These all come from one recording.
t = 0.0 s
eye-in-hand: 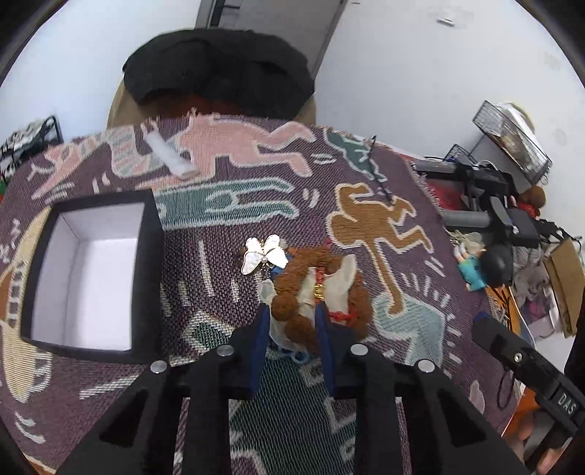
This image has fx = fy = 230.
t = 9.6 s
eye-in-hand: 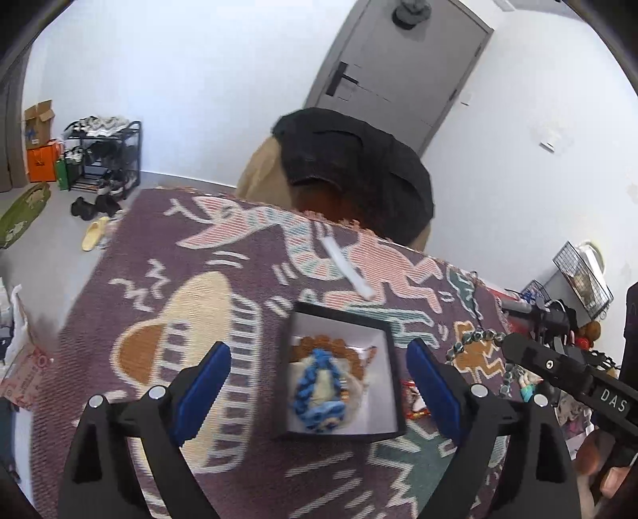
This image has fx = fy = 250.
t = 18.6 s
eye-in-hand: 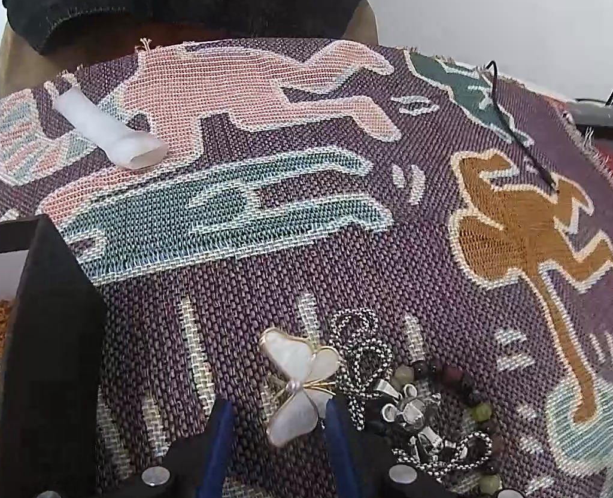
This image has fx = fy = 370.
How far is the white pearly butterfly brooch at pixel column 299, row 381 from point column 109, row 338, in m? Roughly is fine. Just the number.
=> 0.08
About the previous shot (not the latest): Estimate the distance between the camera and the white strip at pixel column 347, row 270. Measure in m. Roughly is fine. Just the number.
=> 0.36
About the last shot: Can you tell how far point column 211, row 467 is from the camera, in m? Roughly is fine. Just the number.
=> 0.07
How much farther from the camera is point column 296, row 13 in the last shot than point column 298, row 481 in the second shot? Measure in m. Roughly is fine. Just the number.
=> 0.24
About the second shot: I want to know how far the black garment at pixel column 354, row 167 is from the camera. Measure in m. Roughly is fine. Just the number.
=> 0.52
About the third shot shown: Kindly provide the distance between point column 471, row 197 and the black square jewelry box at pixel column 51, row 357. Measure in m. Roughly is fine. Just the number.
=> 0.23
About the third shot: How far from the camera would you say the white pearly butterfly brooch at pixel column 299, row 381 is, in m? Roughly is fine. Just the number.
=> 0.13
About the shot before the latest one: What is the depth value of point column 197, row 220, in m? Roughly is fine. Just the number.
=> 0.31
